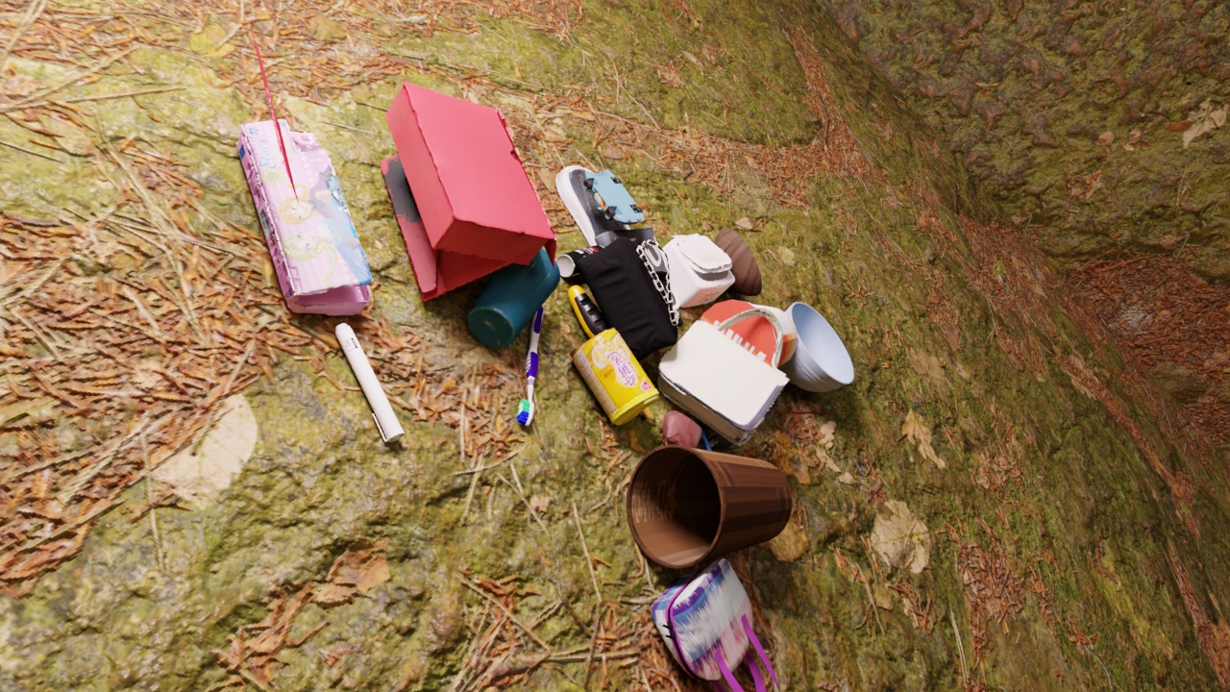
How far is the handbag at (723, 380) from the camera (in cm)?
115.7
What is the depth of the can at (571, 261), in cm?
118.7
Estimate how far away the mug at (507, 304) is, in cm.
102.9
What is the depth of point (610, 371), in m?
1.032
